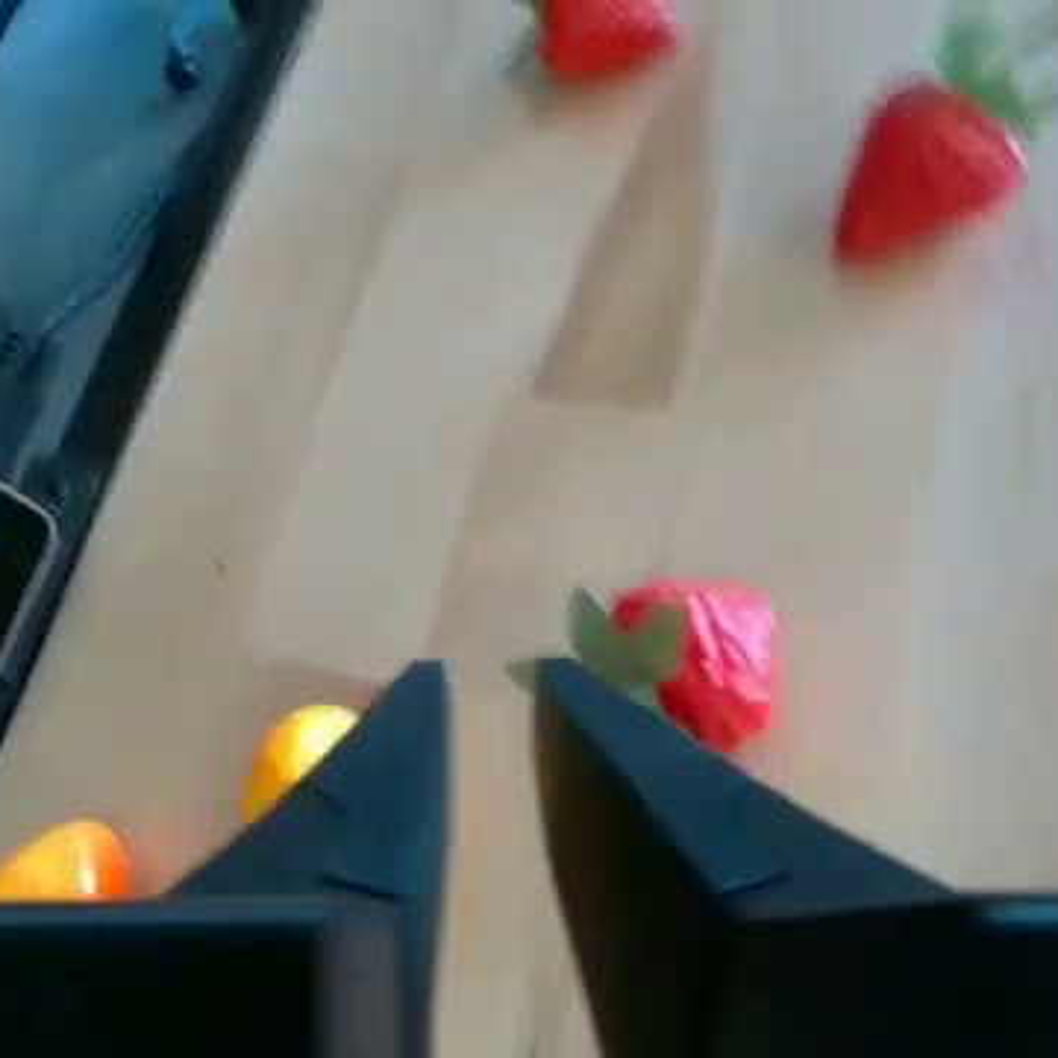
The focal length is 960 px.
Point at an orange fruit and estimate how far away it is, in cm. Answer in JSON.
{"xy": [72, 865], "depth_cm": 17.6}
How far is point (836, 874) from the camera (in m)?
0.060
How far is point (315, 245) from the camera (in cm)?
25.0
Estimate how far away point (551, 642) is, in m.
0.188
